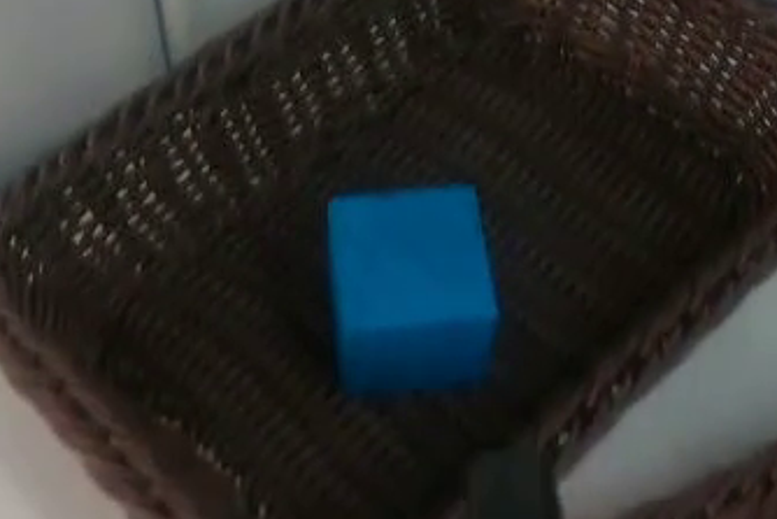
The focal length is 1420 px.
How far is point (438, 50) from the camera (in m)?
0.566
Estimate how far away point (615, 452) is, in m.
0.495
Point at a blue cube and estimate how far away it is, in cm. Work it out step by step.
Position in the image: (410, 257)
Opposite edges: (406, 192), (421, 389)
Span in the image = sqrt((421 - 406)^2 + (389 - 192)^2) = 198 px
True span: about 6.7 cm
Depth = focal length * true span / span in the image = 1420 * 6.7 / 198 = 48.1 cm
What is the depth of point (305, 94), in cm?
52.4
